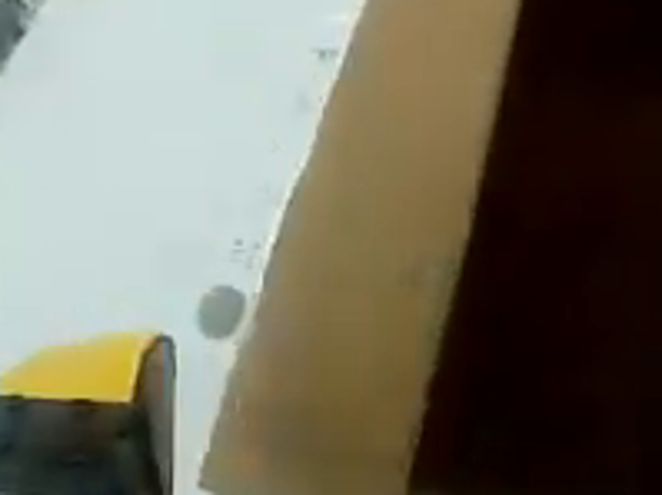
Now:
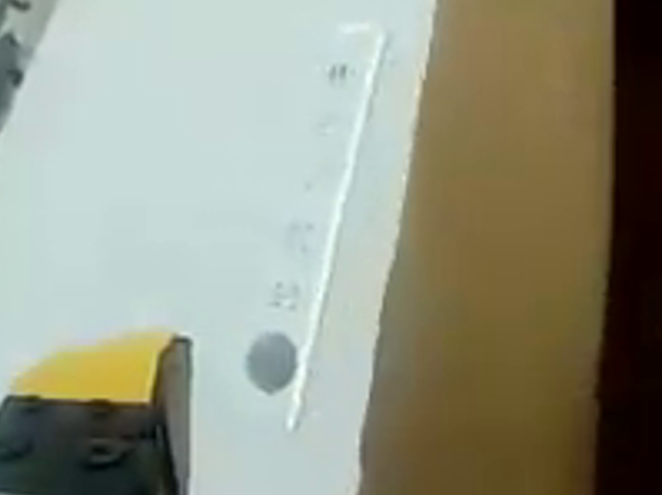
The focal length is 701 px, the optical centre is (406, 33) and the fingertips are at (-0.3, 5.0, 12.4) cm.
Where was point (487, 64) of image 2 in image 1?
[402, 69]
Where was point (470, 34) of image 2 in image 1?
[390, 38]
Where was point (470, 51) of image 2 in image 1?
[386, 55]
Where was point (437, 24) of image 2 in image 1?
[360, 28]
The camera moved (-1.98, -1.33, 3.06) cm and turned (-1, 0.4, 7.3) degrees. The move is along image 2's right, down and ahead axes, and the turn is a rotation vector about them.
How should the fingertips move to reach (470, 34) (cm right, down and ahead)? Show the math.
In image 1: (390, 38)
Lens distortion: small
With the camera's turn undone = (390, 38) rotated by (1, -0.4, -7.3) degrees = (385, 28)
Disparity in x = 385 - 470 = -85 px
Pixels from centre = 385 - 406 = -21 px
Depth = (focal length × move right - pixels from centre × move ahead) / disparity = (701 × (-1.98) - (-21) × 3.06) / (-85) = (-1387.98 - (-64.26)) / (-85) = -1323.72 / (-85) = 15.6 cm
Right of the camera = (x - centre x) × depth / focal length = (470 - 406) × 15.6 / 701 = 1.4 cm
Down from the camera = (y - centre y) × depth / focal length = (34 - 33) × 15.6 / 701 = 0.0 cm
Offset = (right, down, depth) - fingertips = (1.4, 0.0, 15.6) - (-0.3, 5.0, 12.4) = (1.7, -5.0, 3.2) cm
Would the fingertips close on that exact spot? no
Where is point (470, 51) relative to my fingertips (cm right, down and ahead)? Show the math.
In image 1: (386, 55)
Lens distortion: small
With the camera's turn undone = (386, 55) rotated by (1, -0.4, -7.3) degrees = (383, 45)
Disparity in x = 383 - 470 = -87 px
Pixels from centre = 383 - 406 = -23 px
Depth = (focal length × move right - pixels from centre × move ahead) / disparity = (701 × (-1.98) - (-23) × 3.06) / (-87) = (-1387.98 - (-70.38)) / (-87) = -1317.6 / (-87) = 15.1 cm
Right of the camera = (x - centre x) × depth / focal length = (470 - 406) × 15.1 / 701 = 1.4 cm
Down from the camera = (y - centre y) × depth / focal length = (51 - 33) × 15.1 / 701 = 0.4 cm
Offset = (right, down, depth) - fingertips = (1.4, 0.4, 15.1) - (-0.3, 5.0, 12.4) = (1.7, -4.6, 2.7) cm
Would the fingertips close on that exact spot? no
